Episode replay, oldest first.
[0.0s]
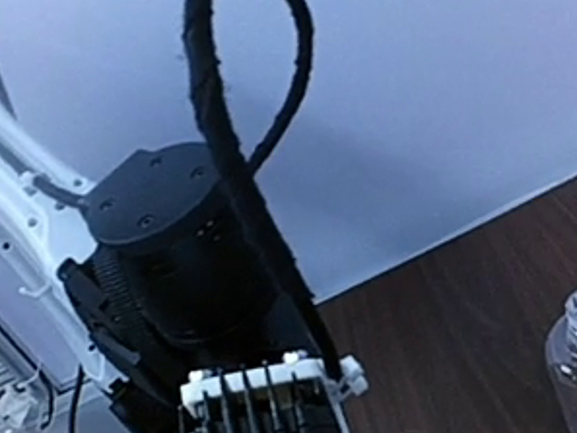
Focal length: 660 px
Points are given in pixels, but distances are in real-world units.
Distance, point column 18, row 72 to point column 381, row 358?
Roughly 46.9 cm.
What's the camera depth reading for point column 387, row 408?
Roughly 58.1 cm.
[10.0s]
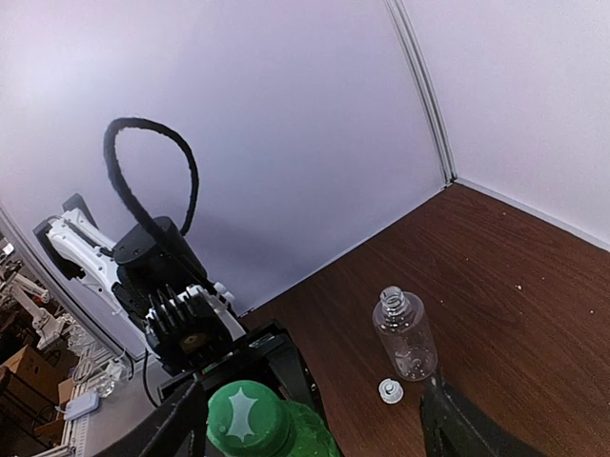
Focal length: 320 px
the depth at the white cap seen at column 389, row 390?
Roughly 41.2 cm.
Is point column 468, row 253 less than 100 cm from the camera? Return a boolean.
True
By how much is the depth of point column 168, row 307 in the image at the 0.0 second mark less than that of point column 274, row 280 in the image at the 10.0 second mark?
53.5 cm.
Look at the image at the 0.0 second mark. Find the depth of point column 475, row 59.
Roughly 68.7 cm.
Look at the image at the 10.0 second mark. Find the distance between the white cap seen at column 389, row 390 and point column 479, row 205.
Roughly 47.7 cm.
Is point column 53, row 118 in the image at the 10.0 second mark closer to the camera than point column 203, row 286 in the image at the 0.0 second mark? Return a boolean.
False
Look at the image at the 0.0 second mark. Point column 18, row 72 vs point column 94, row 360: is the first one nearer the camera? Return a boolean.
False
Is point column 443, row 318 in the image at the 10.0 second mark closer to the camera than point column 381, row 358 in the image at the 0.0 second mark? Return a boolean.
True
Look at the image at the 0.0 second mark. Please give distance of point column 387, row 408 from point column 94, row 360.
Roughly 26.3 cm.
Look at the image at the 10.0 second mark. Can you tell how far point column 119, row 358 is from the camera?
Roughly 69.9 cm.
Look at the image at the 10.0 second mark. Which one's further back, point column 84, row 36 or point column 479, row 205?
Point column 479, row 205.
